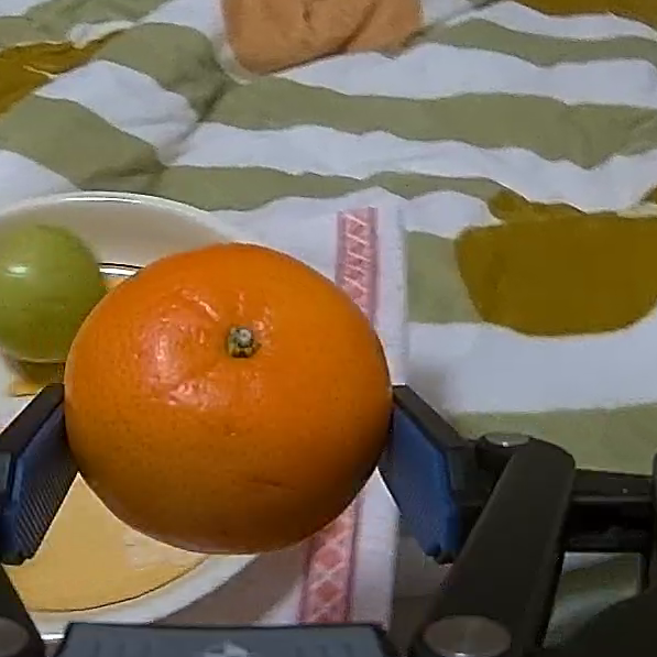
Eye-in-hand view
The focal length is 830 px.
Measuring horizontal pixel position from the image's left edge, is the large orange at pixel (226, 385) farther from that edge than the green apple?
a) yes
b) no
a

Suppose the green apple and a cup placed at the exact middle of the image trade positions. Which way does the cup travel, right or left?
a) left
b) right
a

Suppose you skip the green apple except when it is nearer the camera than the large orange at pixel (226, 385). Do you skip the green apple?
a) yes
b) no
a

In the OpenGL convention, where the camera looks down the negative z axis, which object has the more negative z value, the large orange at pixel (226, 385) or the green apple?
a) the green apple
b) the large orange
a

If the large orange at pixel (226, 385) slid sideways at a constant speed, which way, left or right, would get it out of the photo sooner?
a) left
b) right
a

